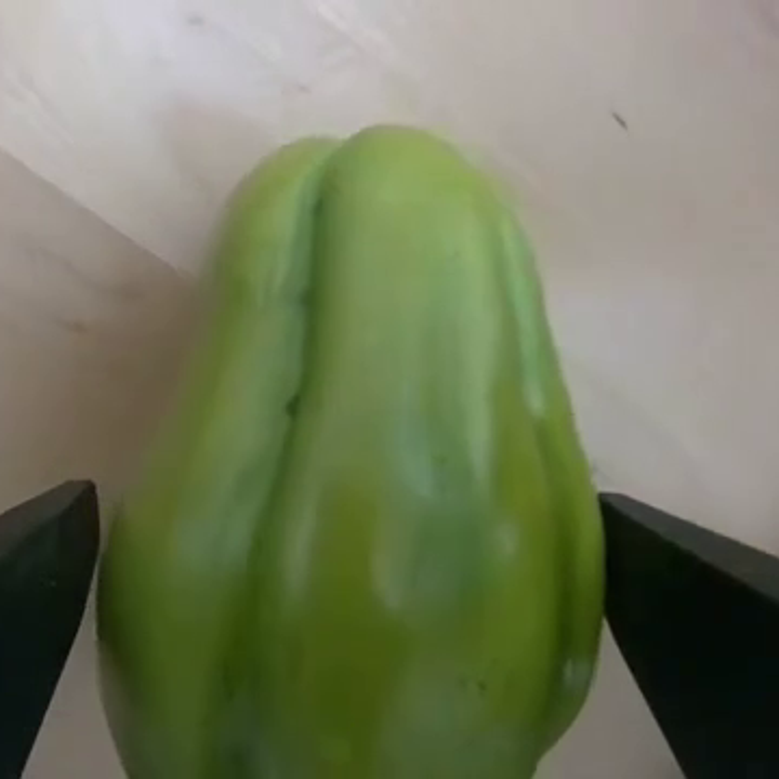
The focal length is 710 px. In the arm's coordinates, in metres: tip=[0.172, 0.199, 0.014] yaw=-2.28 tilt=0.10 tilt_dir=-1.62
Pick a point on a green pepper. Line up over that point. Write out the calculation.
Green pepper: at (351, 453)
Spot straight below the gripper: (357, 511)
Gap right in the picture ≈ -0.005 m
Gap up in the picture ≈ 0.018 m
Picture right, in the arm's axes = (cos(yaw), sin(yaw)) = (cos(-2.28), sin(-2.28)) = (-0.651, -0.759)
Picture up, in the arm's axes = (-sin(yaw), cos(yaw)) = (0.759, -0.651)
Move = gap right × picture right + gap up × picture up = -0.005 × (-0.651, -0.759) + 0.018 × (0.759, -0.651) = (0.017, -0.008) m
Target = tip + move = (0.172, 0.199) + (0.017, -0.008) = (0.189, 0.191) m
Distance to move = √(0.017² + (-0.008)²) = 0.019 m
Lined up to begin with (within 0.02 m)? 0.019 < 0.02, so yes
